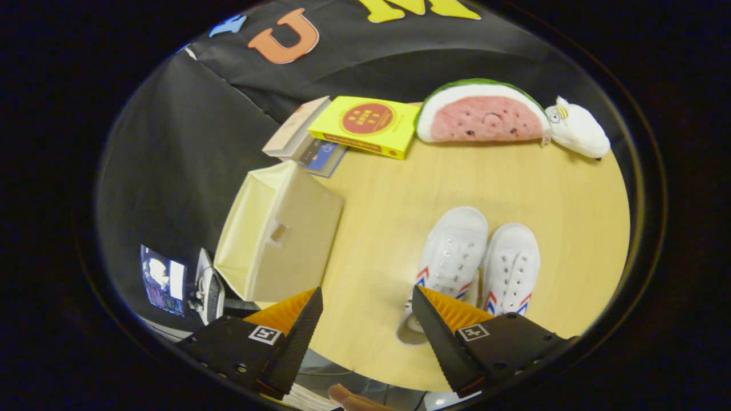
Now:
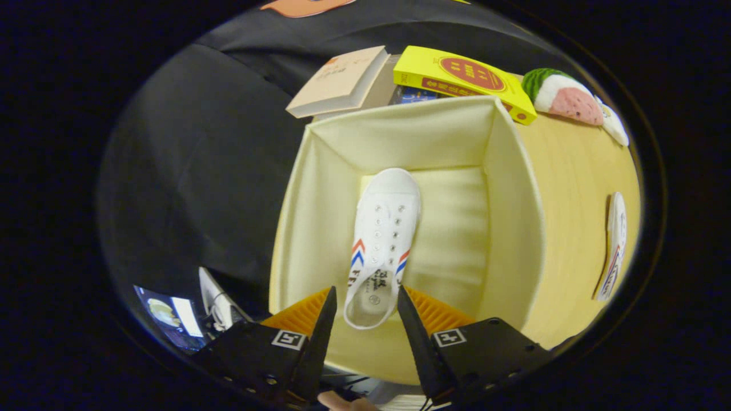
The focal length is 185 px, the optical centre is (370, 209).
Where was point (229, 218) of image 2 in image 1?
hidden
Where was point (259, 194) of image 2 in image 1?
hidden
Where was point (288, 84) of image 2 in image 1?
hidden
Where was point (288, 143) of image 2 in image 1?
hidden
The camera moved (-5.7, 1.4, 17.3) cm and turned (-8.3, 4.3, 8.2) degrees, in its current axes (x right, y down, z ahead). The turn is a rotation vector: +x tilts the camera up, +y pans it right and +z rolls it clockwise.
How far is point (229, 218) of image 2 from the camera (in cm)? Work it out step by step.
Match in image 1: hidden, so can't triangulate
Depth by eye ~ 56.2 cm
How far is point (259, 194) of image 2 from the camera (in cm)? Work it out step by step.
Match in image 1: hidden, so can't triangulate
Depth by eye ~ 64.3 cm
